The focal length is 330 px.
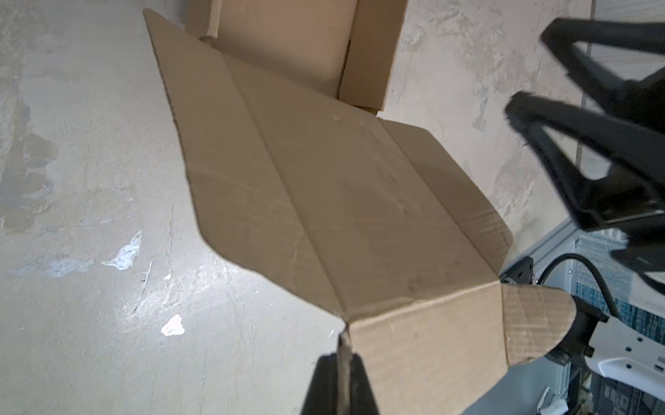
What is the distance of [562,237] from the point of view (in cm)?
68.3

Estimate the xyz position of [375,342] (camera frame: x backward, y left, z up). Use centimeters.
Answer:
(-11.4, -1.5, -4.2)

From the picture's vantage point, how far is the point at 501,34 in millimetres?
427

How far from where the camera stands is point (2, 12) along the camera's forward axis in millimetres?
183

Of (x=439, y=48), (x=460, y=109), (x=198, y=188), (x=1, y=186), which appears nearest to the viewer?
(x=198, y=188)

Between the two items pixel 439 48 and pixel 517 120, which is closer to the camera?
pixel 517 120

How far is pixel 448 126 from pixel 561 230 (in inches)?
17.45

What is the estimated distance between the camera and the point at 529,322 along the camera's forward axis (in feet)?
0.651

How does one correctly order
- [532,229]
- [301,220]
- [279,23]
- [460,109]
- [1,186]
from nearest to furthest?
[301,220], [1,186], [279,23], [460,109], [532,229]

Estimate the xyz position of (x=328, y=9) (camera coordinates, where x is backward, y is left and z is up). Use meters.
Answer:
(-0.281, 0.003, 0.164)

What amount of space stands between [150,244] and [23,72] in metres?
0.127

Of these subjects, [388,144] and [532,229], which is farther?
[532,229]

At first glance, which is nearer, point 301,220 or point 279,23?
point 301,220

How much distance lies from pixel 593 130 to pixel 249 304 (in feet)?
0.933

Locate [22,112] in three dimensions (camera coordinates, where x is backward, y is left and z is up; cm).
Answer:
(-19.9, 18.6, 5.4)

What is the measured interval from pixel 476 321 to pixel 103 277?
0.815 feet

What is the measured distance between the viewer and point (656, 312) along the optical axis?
66.9cm

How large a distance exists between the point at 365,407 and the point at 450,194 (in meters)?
0.181

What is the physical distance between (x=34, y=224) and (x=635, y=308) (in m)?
0.975

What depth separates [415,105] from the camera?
0.372 meters

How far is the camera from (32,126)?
0.203 metres

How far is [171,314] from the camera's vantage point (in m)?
0.280

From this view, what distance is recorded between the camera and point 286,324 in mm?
347
